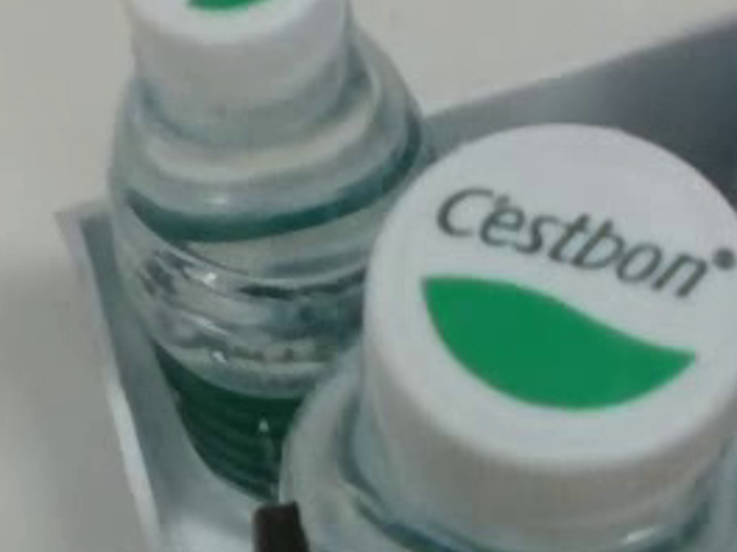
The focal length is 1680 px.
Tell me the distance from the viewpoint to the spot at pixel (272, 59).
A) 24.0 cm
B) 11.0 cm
A
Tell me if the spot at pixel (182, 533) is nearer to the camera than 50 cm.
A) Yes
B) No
A
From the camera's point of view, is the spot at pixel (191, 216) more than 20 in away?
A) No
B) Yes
A
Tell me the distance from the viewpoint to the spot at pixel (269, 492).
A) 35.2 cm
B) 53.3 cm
A
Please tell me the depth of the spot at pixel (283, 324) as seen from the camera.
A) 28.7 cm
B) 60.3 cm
A
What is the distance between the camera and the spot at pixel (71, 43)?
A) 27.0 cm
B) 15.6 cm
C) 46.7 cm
C
